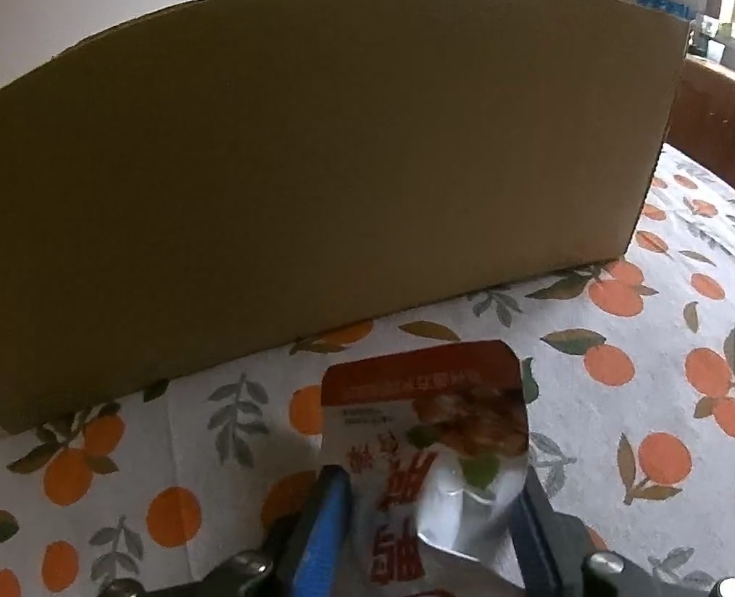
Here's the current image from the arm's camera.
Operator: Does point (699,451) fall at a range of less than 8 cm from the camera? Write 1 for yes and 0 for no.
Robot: 0
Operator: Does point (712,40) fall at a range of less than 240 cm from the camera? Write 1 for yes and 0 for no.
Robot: 1
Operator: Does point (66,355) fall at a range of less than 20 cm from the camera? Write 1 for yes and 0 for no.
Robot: 1
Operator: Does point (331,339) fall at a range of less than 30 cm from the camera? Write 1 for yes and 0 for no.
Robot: 1
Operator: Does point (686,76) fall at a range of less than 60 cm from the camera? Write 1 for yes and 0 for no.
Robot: 0
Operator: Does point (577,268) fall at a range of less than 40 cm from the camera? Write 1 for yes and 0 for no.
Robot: 1
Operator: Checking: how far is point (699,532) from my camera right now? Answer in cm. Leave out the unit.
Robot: 9.5
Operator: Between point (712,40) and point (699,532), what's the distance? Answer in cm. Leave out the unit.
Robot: 182.3
